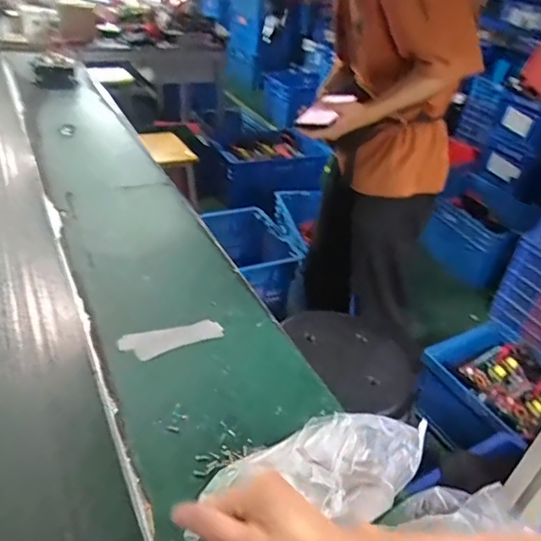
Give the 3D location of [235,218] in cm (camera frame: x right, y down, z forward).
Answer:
(-13.6, -20.2, 188.6)

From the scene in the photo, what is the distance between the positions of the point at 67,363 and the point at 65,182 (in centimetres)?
55.9

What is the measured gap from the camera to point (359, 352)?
1160 mm

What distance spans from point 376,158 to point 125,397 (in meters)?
0.807

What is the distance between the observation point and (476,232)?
2.084 m

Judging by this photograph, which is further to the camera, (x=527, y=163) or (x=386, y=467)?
(x=527, y=163)

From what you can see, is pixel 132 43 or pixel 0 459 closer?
pixel 0 459

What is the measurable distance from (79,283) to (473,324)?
1772mm

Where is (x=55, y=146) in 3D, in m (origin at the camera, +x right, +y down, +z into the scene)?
(-0.535, -0.309, 1.213)

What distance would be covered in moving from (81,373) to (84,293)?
176 millimetres

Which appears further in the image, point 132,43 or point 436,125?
point 132,43

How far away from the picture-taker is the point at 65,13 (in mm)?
1897

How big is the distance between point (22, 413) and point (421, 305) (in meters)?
1.817

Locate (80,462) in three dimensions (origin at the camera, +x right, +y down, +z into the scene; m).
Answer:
(-0.216, 0.218, 0.552)

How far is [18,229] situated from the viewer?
0.915m

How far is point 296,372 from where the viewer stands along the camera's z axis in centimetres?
71.6

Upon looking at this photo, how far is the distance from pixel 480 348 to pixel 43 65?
1661 millimetres

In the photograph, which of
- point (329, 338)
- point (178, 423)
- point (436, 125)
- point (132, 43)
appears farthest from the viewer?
point (132, 43)

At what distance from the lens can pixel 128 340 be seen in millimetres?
707

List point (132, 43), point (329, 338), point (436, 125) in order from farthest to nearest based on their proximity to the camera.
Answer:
point (132, 43), point (329, 338), point (436, 125)

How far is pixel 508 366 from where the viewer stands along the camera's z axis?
4.941ft

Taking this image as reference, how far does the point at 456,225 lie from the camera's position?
2105 millimetres

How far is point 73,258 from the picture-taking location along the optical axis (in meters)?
0.871
